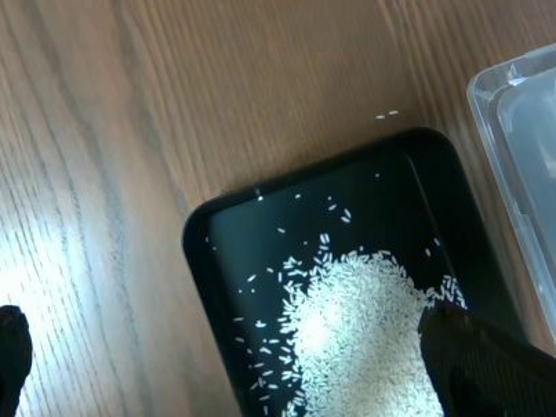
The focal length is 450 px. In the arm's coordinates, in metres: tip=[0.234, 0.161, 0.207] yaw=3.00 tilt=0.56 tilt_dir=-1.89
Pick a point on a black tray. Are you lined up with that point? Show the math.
Black tray: at (399, 182)
Spot straight below the gripper: (186, 247)
Offset right in the image ≈ 0.152 m
Offset up in the image ≈ 0.045 m
Image right, in the arm's axes = (cos(yaw), sin(yaw)) = (cos(3.00), sin(3.00)) = (-0.990, 0.141)
Image up, in the arm's axes = (-sin(yaw), cos(yaw)) = (-0.141, -0.990)
Move = offset right * image right + offset up * image up = 0.152 * (-0.990, 0.141) + 0.045 * (-0.141, -0.990) = (-0.157, -0.023) m
Goal = tip + move = (0.234, 0.161) + (-0.157, -0.023) = (0.077, 0.138) m
Distance to move = sqrt((-0.157)^2 + (-0.023)^2) = 0.159 m
Lined up (within 0.02 m)? 0.159 >= 0.02, so no
